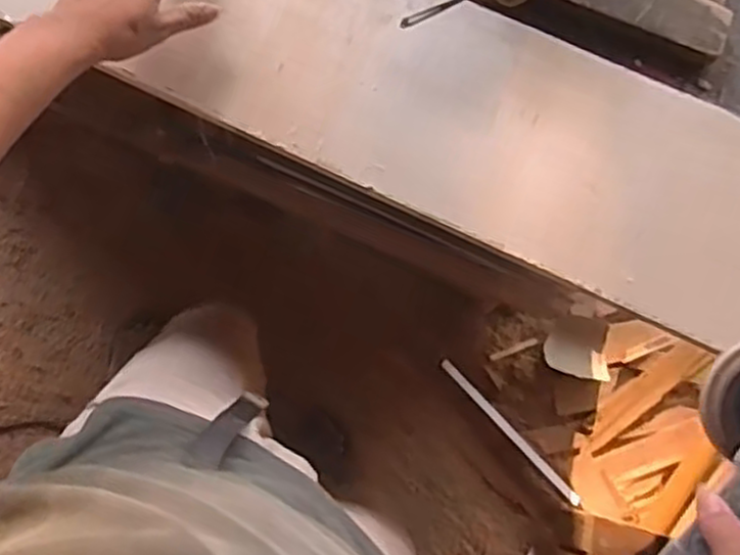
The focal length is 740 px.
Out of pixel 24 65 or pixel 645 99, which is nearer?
pixel 24 65

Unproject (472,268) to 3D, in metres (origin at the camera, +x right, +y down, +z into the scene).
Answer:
(0.182, -0.026, 1.385)

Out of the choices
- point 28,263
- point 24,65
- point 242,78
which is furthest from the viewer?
point 28,263

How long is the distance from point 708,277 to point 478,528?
39.28 inches

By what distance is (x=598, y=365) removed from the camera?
1.534m

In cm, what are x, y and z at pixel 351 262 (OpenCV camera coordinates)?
(-4.0, -3.7, 143.5)

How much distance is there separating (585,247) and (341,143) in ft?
0.736

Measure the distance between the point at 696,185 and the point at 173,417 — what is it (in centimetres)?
48.4

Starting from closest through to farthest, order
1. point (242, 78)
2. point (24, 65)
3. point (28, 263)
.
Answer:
point (24, 65)
point (242, 78)
point (28, 263)

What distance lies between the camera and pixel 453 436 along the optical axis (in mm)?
1536

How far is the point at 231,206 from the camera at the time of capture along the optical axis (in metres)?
1.390

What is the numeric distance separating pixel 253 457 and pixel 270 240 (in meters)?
0.869

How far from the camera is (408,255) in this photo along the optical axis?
1413 mm

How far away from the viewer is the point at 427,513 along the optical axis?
151.4cm

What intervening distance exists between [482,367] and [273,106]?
0.987 m

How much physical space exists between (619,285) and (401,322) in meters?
0.834

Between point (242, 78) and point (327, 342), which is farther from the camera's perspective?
point (327, 342)

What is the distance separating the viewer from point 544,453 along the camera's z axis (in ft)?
5.086

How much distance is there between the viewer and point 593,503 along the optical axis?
153.7 centimetres

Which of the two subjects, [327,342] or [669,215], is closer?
[669,215]

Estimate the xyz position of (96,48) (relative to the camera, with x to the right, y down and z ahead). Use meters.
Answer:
(-0.202, -0.169, 0.508)

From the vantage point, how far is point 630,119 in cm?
66.6

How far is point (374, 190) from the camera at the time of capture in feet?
2.087
